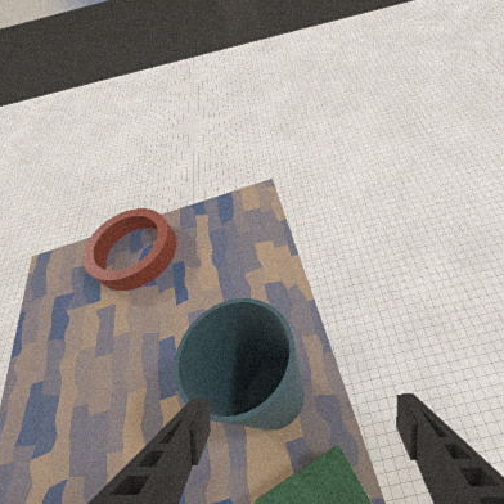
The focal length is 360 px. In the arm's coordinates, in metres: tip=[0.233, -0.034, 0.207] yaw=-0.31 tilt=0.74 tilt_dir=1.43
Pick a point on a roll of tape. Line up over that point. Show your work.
Roll of tape: at (115, 234)
Spot straight below the gripper: (335, 452)
Offset right in the picture: about -0.251 m
Offset up in the picture: about 0.240 m
Picture right, in the arm's axes = (cos(yaw), sin(yaw)) = (cos(-0.31), sin(-0.31)) = (0.952, -0.305)
Picture up, in the arm's axes = (-sin(yaw), cos(yaw)) = (0.305, 0.952)
Move = offset right * picture right + offset up * picture up = -0.251 * (0.952, -0.305) + 0.240 * (0.305, 0.952) = (-0.166, 0.305) m
Target = tip + move = (0.233, -0.034) + (-0.166, 0.305) = (0.067, 0.271) m
Distance to move = sqrt((-0.166)^2 + 0.305^2) = 0.347 m
Lined up before the move (within 0.02 m)? 0.347 >= 0.02, so no
